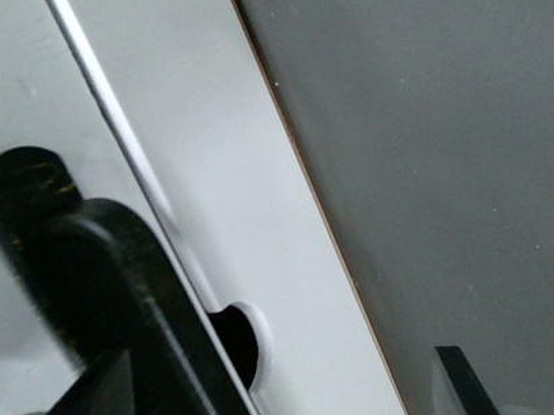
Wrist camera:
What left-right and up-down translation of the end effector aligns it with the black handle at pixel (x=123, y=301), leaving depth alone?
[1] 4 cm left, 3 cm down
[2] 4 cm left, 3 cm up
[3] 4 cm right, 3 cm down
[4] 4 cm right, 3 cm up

2

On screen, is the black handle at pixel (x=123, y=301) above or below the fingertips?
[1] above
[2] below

1

